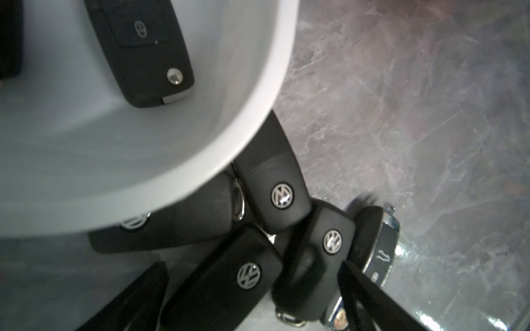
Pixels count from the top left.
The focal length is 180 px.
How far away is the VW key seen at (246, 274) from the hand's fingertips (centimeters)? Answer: 0.7
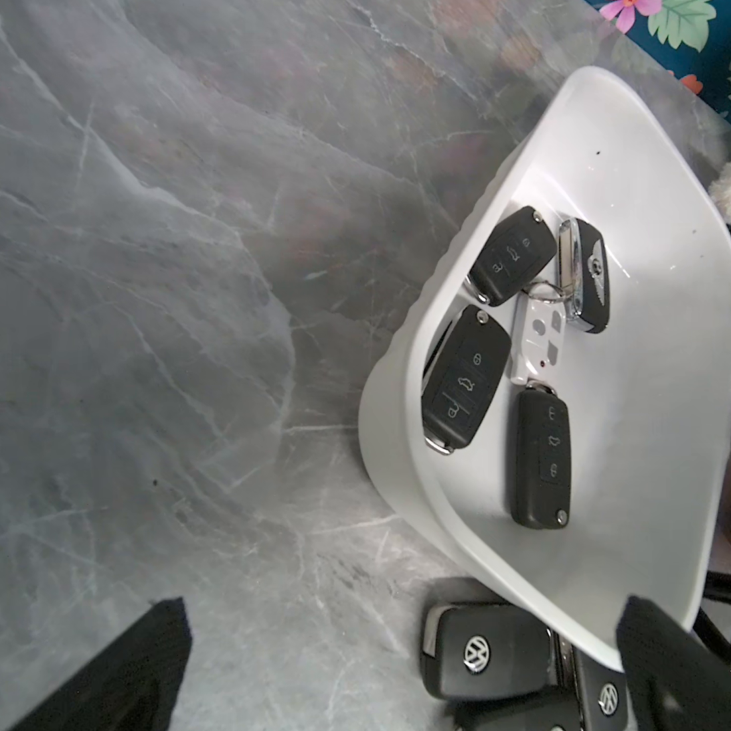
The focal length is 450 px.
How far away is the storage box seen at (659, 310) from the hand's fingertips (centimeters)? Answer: 26.5
